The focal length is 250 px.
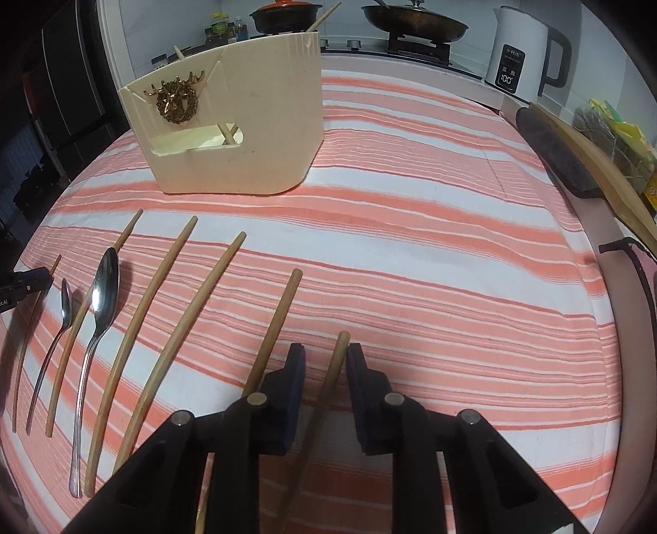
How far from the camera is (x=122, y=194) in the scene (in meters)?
0.220

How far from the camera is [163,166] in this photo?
6.87 inches

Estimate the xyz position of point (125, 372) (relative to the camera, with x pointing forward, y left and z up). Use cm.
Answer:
(11.6, 12.6, -5.6)

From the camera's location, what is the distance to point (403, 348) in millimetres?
124

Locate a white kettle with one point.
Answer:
(517, 54)

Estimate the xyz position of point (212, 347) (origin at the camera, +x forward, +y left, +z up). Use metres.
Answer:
(0.127, 0.062, -0.035)

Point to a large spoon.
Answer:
[102, 288]

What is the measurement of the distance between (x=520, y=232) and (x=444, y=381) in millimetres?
144

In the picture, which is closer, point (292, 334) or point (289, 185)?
point (292, 334)

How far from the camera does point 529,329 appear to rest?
120mm

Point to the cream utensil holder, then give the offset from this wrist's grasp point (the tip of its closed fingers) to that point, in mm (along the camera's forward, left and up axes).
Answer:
[263, 123], offset (9, 41, 142)

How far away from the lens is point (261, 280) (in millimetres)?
149

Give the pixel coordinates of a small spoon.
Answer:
[65,304]

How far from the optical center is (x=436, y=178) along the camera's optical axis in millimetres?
197

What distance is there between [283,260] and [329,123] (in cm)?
20.9

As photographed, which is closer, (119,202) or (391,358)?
(391,358)

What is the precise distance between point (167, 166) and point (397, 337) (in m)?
0.225

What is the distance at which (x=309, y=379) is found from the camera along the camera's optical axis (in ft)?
0.388

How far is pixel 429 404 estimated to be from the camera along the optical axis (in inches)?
4.24

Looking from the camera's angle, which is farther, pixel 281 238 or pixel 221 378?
pixel 281 238

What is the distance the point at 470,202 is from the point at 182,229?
0.771 ft
